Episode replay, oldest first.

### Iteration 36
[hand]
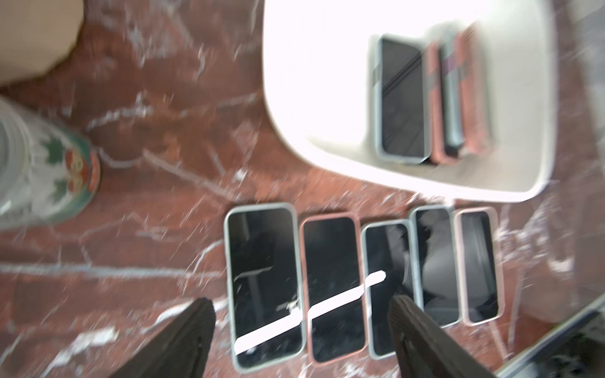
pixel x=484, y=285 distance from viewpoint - 31cm
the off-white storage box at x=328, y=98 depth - 26cm

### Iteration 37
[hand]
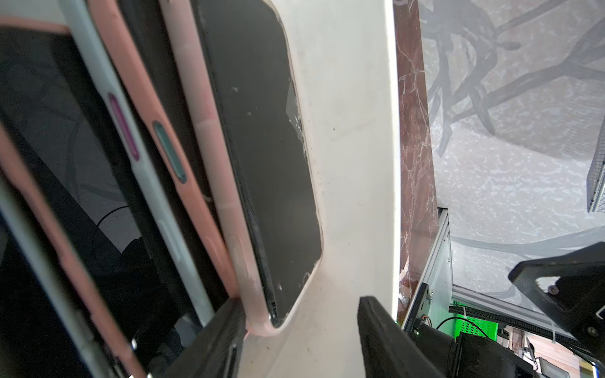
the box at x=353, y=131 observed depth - 13cm
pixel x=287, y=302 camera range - 11cm
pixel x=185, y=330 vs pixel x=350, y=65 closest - pixel x=185, y=330
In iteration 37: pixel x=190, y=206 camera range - 8cm
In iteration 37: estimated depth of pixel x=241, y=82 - 9cm

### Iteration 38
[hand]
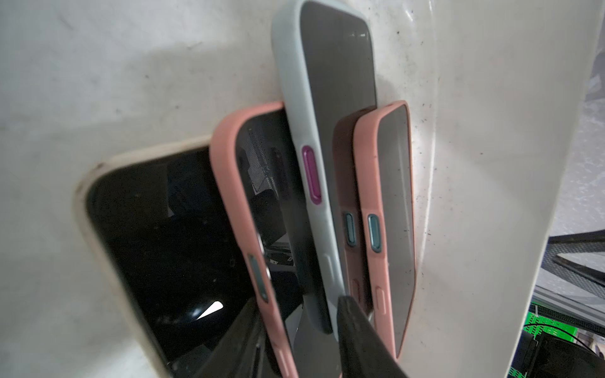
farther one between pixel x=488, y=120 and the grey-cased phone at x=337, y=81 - pixel x=488, y=120
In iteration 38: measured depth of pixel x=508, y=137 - 14cm
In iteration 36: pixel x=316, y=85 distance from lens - 26cm
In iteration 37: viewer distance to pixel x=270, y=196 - 10cm
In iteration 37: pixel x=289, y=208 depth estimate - 12cm
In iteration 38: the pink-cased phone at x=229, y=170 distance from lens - 6cm
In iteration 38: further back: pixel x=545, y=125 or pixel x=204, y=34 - pixel x=545, y=125
